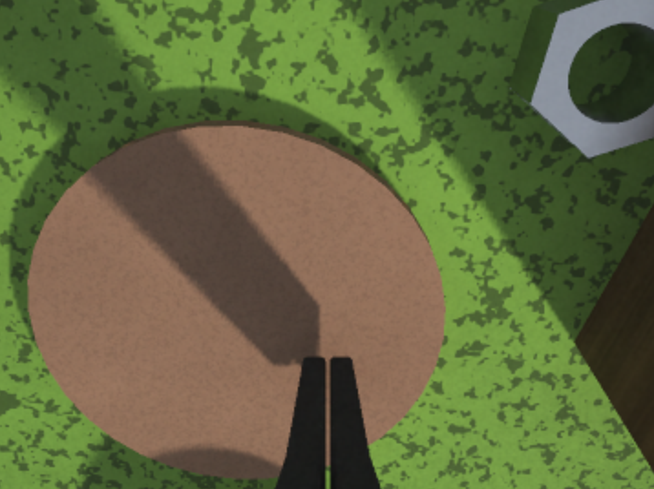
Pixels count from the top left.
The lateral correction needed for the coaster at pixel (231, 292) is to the left.
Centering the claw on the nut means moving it 2.2in right and 2.6in up.
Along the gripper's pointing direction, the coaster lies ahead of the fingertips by 0.2in.
